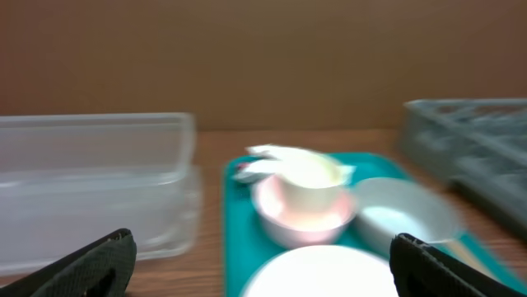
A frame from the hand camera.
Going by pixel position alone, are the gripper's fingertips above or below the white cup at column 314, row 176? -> Below
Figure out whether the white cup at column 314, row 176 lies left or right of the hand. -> Right
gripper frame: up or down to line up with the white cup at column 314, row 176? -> Down
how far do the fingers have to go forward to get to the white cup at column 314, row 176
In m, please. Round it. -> 0.20 m
